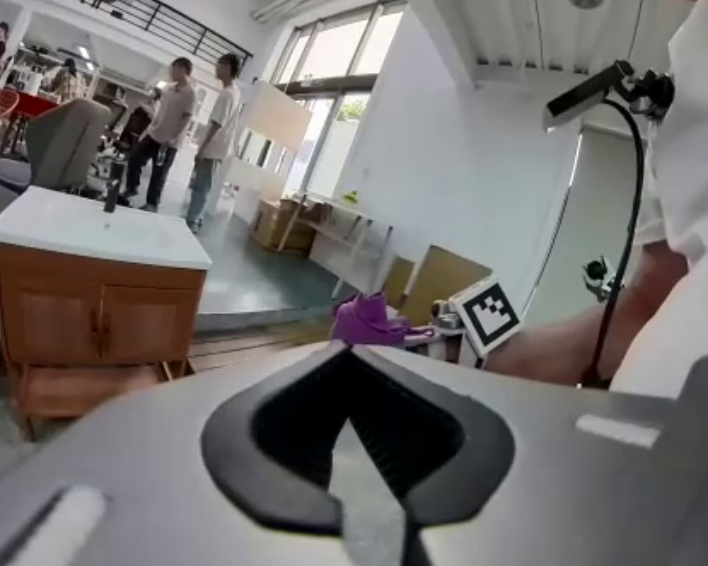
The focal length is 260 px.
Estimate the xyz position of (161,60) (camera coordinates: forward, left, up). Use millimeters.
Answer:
(3706, 4705, 5025)

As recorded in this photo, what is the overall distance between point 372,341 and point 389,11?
221.64 inches

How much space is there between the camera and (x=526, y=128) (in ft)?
6.344

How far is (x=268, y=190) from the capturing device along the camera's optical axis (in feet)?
12.050

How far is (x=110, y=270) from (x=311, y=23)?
23.992 ft

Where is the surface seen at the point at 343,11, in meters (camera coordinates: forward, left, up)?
(3.588, 0.178, 5.779)

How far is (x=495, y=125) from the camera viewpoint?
6.878 feet

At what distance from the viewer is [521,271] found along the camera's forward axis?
2130 mm

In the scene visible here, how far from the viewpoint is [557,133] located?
1787mm

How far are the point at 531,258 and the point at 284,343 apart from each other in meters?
2.140

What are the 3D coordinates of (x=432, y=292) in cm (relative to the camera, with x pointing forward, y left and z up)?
(257.8, -78.6, -10.9)

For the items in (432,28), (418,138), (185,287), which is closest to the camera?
(185,287)

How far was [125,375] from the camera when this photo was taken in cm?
91.1

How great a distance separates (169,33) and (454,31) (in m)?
6.919

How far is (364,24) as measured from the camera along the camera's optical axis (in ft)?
10.887

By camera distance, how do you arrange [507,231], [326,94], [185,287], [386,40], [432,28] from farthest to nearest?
[326,94] → [386,40] → [507,231] → [432,28] → [185,287]

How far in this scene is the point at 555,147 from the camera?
1821mm

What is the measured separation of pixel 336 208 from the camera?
3090 millimetres

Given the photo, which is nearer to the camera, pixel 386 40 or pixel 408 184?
pixel 408 184

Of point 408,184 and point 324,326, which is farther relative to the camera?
point 408,184

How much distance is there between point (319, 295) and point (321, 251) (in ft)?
3.476

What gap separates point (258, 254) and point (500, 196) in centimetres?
250.2

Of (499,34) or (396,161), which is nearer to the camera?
(499,34)
